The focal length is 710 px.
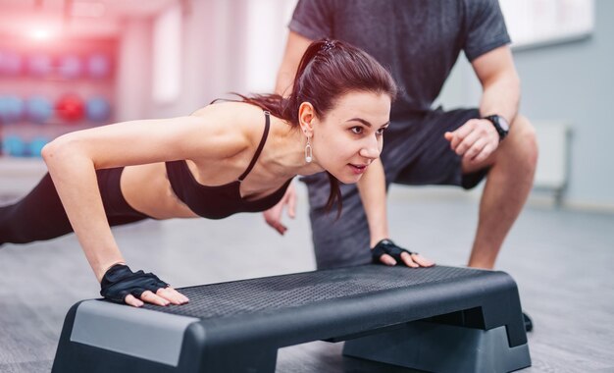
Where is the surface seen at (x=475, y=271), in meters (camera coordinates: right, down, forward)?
(0.35, 0.18, 1.47)

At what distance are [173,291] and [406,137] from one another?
3.48ft

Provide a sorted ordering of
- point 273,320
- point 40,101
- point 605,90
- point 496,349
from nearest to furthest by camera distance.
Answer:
point 273,320 < point 496,349 < point 605,90 < point 40,101

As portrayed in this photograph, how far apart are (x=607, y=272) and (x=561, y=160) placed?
314 centimetres

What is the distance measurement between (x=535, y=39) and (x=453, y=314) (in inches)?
189

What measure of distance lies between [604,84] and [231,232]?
118 inches

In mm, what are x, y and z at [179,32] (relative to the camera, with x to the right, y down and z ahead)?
(-1644, -1987, 9188)

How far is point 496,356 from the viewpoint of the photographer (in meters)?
1.38

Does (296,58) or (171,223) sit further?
(171,223)

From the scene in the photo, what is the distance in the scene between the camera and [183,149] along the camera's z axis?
1253mm

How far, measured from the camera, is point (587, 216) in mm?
4859

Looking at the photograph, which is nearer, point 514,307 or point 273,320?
point 273,320

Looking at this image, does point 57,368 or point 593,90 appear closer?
point 57,368

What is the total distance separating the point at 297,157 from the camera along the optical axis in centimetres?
137

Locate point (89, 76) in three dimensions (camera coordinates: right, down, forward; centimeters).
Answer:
(-333, -169, 1088)

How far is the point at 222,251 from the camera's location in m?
3.22

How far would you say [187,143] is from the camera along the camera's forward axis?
125 cm

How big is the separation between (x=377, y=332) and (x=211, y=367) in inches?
15.9

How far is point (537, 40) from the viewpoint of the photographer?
5.68 metres

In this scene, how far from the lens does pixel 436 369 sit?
1413 millimetres

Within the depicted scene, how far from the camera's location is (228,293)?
123cm

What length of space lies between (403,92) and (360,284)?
60 cm

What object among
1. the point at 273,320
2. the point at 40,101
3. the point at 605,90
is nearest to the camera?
the point at 273,320
